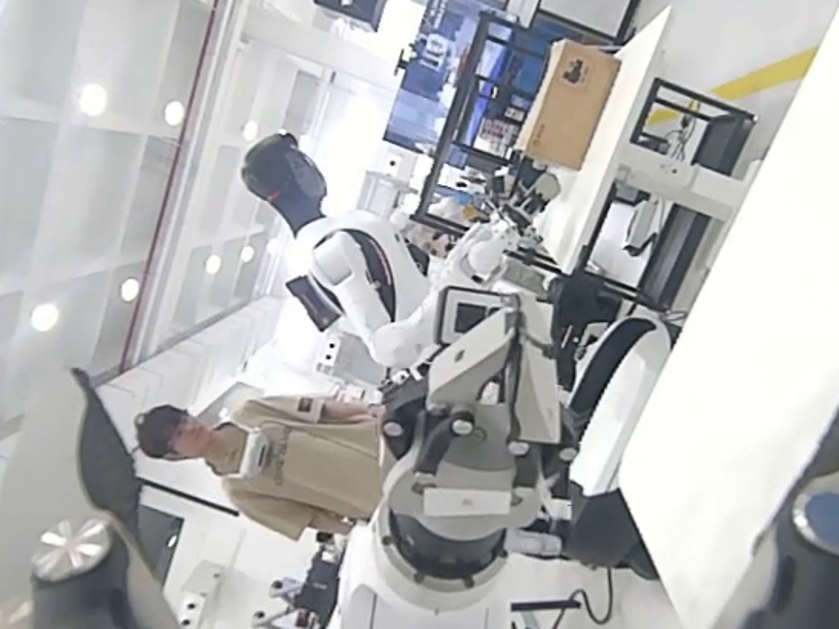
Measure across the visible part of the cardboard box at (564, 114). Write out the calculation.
Physical span ≈ 32.8 cm
Edges: (547, 162), (589, 47)
Span in the image = √((589 - 547)² + (162 - 47)²) = 122 px
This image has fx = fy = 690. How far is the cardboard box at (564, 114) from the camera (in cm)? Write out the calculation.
Depth = focal length × physical span / span in the image = 690 × 32.8 / 122 = 185.5 cm
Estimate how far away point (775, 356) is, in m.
0.437
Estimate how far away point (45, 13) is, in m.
3.590
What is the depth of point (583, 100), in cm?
186.3
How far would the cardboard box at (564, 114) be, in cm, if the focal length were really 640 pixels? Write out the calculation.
Depth = focal length × physical span / span in the image = 640 × 32.8 / 122 = 172.1 cm
